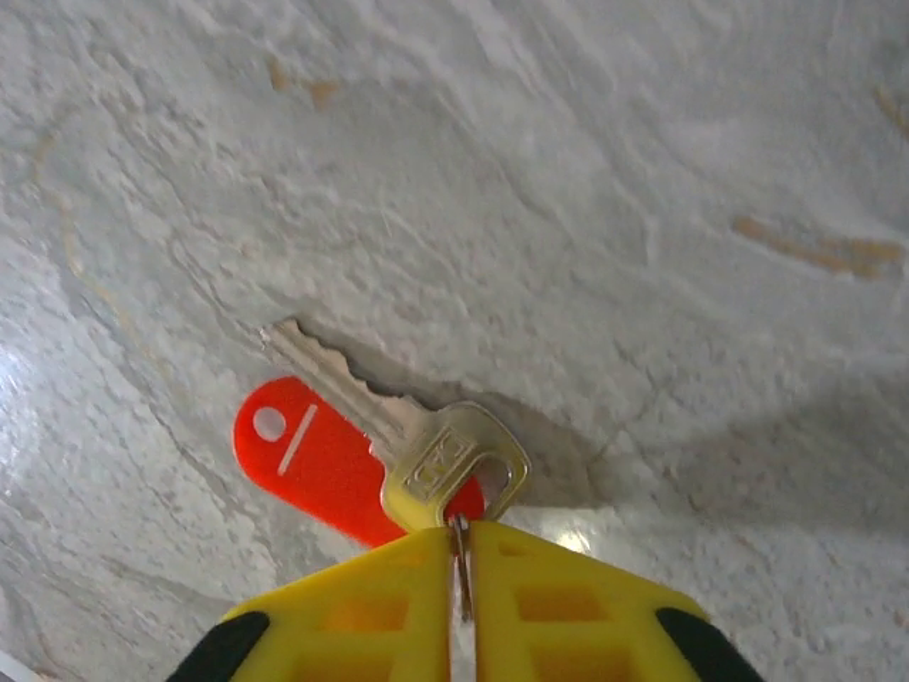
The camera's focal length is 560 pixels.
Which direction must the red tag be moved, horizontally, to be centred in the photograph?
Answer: right
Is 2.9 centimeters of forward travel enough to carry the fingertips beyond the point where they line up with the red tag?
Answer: yes
